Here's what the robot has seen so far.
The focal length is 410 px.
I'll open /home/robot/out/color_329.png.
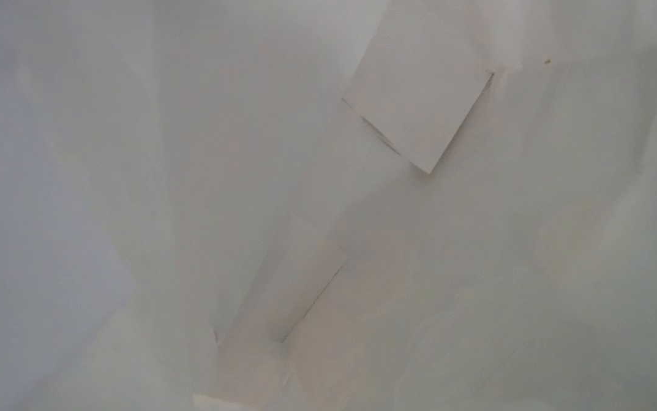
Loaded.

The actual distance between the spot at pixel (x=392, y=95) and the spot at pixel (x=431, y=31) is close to four centimetres.
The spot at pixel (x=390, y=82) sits twenty-nine centimetres from the camera.
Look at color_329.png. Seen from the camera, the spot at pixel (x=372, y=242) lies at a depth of thirty-two centimetres.
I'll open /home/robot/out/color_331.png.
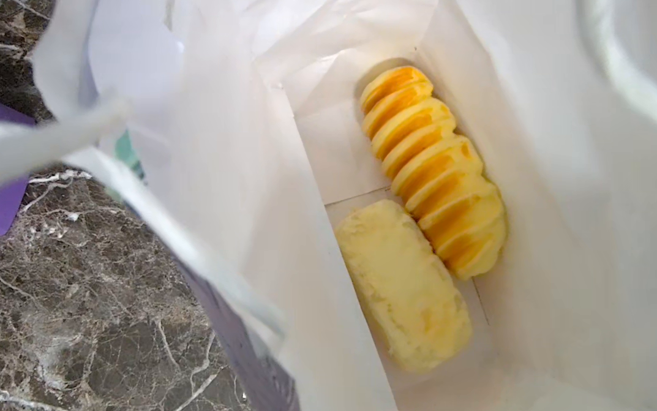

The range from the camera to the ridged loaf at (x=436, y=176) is twenty-six centimetres.
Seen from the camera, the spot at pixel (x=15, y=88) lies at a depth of thirty-three centimetres.
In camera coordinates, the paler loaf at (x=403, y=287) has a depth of twenty-five centimetres.
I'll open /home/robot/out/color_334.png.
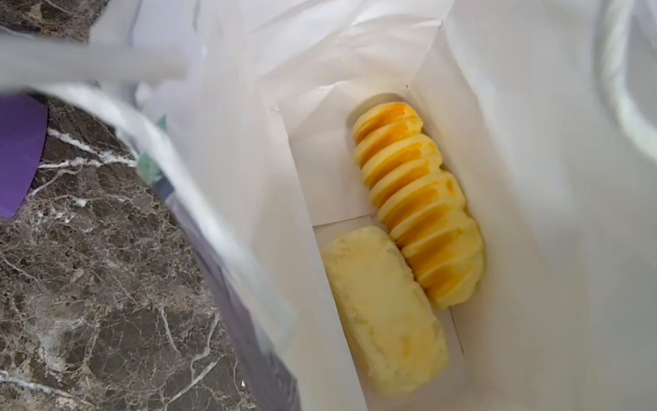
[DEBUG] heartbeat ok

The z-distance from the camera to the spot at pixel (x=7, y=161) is twenty-nine centimetres.
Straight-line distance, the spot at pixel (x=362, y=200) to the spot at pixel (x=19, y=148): twenty-seven centimetres.
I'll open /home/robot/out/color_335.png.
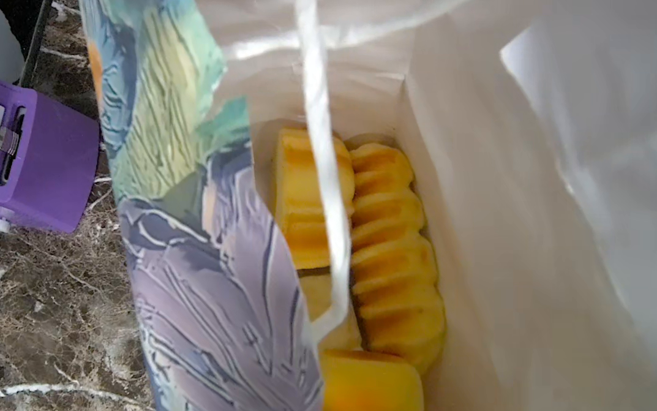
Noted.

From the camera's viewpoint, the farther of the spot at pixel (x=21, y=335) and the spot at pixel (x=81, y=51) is the spot at pixel (x=81, y=51).
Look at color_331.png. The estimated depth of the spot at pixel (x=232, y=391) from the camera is thirty centimetres.
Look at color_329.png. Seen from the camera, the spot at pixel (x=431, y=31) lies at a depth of twenty-nine centimetres.
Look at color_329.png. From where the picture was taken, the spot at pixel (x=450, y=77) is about thirty centimetres away.
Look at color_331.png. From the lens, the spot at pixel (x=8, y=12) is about thirty-five centimetres away.
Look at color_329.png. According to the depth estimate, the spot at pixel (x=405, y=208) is thirty-two centimetres from the camera.
